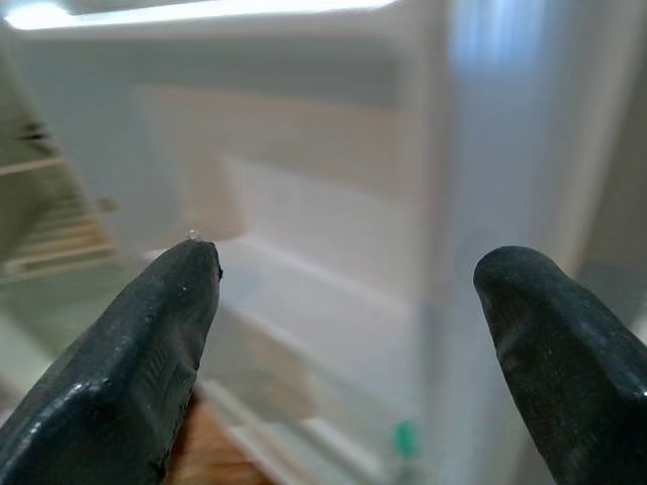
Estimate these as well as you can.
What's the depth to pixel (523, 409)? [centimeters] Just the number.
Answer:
8.2
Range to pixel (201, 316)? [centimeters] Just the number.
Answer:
8.5
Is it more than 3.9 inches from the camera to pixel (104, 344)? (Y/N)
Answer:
N
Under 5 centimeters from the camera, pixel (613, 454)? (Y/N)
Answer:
N
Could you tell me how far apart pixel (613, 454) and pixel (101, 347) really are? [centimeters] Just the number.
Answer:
7.8
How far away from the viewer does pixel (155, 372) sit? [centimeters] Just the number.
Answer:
6.4
